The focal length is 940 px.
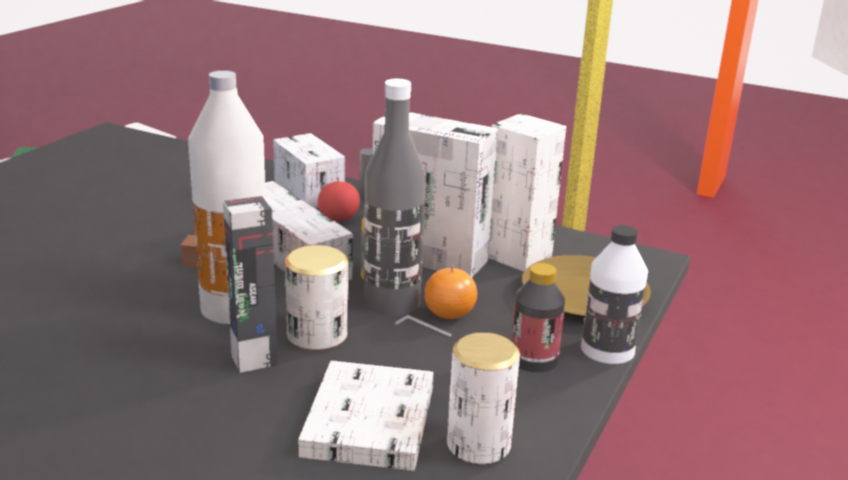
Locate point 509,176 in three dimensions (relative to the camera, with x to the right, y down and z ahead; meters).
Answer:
(0.119, -0.089, 1.312)

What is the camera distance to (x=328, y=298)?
1.11 metres

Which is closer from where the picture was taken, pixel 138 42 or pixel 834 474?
pixel 834 474

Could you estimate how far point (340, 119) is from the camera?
4607 millimetres

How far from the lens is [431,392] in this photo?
1071mm

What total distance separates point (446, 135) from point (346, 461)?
19.07 inches

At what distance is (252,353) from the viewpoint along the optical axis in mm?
1089

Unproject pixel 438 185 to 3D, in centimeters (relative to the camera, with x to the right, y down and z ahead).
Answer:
(2.0, -7.5, 128.6)

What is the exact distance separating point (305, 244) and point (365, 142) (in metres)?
3.11

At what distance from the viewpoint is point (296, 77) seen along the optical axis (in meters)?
5.23

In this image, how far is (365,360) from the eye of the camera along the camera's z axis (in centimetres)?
112.7

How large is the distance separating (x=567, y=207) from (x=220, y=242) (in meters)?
2.29

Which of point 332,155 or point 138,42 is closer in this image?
point 332,155

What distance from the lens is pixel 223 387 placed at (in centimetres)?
106.5

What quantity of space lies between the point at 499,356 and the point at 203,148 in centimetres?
43.3

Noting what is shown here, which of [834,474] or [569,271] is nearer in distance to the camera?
[569,271]

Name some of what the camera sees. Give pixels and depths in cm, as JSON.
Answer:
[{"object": "bottle", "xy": [615, 299], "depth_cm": 110.4}]

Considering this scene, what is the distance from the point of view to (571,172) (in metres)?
3.24
